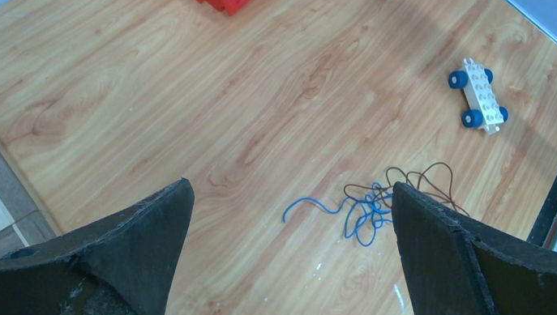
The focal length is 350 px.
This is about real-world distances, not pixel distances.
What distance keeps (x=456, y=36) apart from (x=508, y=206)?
28.2cm

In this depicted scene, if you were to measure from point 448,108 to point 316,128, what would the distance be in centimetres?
21.4

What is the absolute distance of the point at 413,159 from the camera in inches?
18.65

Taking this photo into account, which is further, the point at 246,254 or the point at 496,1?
the point at 496,1

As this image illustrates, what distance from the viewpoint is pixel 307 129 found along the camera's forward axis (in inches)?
18.00

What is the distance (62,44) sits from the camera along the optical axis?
427 mm

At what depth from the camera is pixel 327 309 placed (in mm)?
397

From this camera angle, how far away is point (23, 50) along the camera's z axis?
416 millimetres

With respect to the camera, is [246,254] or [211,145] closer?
[246,254]

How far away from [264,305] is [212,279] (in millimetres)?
64

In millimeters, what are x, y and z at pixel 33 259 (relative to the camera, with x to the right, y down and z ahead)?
(-48, 20, 71)

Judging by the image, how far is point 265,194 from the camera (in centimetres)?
42.2

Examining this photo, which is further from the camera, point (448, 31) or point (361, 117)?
point (448, 31)

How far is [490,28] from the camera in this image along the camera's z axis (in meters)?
0.577

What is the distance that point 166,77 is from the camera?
0.440 metres

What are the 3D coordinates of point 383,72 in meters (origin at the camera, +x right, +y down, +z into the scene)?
(0.156, -0.125, 0.507)

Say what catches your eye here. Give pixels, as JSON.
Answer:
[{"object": "blue cable", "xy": [361, 214]}, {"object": "dark brown cable", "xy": [421, 182]}]

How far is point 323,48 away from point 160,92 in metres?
0.233
